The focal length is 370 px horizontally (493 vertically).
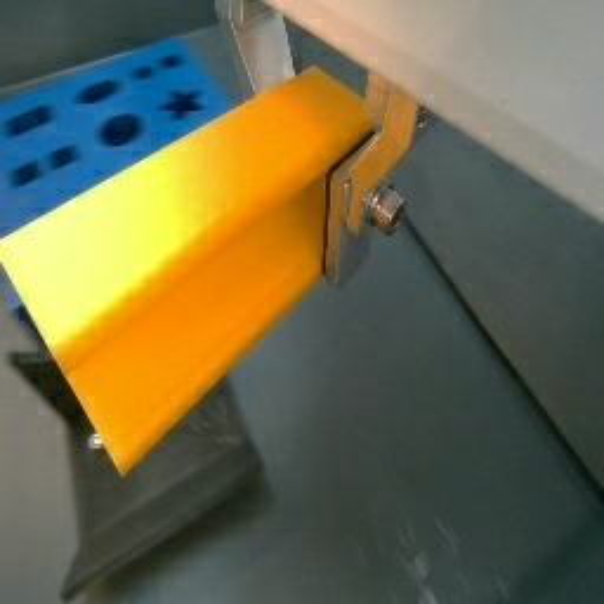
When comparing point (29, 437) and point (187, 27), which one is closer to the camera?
point (29, 437)

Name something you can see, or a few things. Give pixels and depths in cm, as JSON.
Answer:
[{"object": "board", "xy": [95, 119], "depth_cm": 37.1}]

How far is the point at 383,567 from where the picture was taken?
235 millimetres

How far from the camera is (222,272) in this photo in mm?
119

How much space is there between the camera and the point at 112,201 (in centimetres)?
10.0

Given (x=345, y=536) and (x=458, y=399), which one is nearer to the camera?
(x=345, y=536)

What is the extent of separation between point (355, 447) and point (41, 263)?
0.228 metres

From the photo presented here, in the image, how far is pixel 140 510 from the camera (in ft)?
0.787

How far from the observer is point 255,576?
23.3 cm

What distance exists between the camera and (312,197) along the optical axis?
0.134m

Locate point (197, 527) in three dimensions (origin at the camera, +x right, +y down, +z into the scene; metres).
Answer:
(-0.066, 0.114, 0.246)

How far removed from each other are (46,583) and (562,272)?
15.39 inches

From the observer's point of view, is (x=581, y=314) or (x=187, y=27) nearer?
(x=581, y=314)

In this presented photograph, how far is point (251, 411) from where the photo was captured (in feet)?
0.928

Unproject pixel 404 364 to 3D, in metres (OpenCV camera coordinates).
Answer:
(0.090, 0.039, 0.302)

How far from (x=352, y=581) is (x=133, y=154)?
1.067 ft

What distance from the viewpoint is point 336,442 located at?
0.893ft

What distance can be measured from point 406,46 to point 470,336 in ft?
0.919
